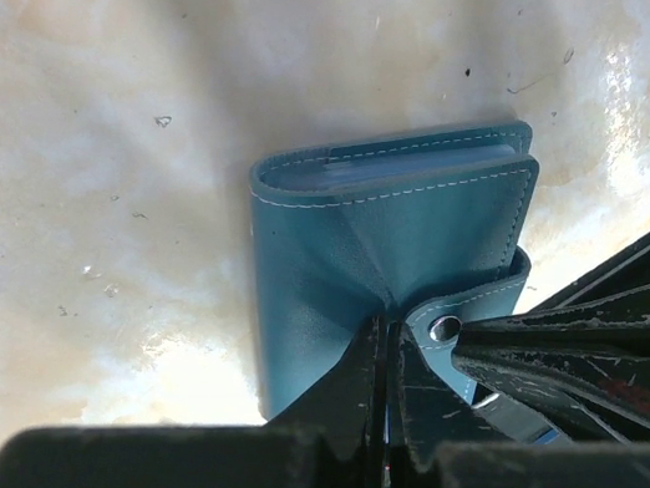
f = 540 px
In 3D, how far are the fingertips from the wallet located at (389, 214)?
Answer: 3.9 cm
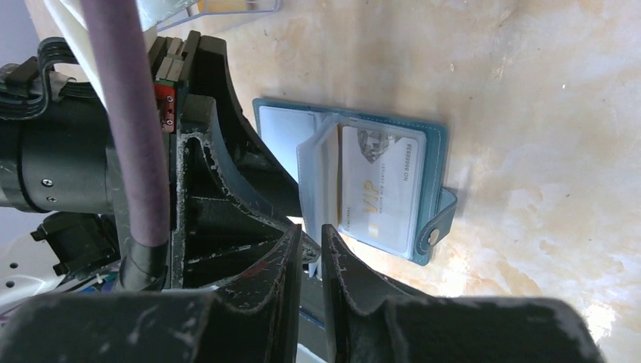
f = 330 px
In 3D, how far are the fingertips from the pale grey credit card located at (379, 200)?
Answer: 9.2 cm
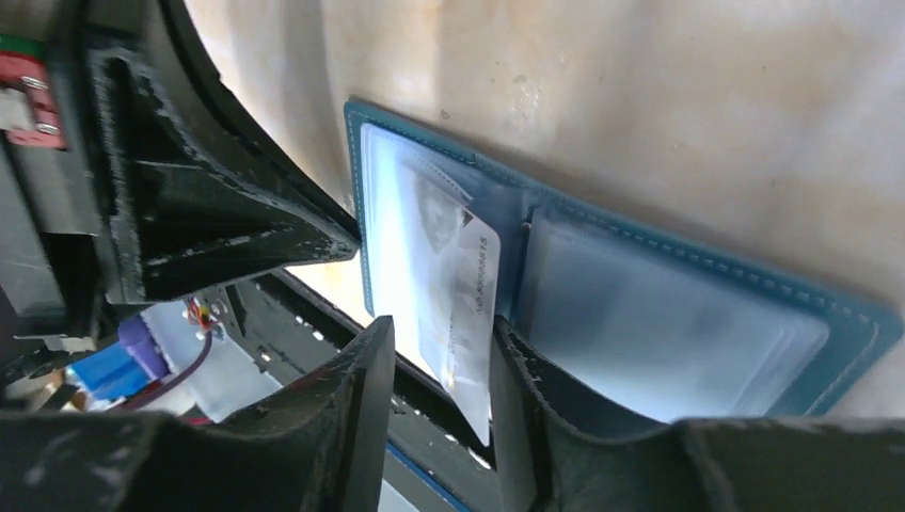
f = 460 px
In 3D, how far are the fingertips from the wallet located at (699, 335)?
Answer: 7.4 cm
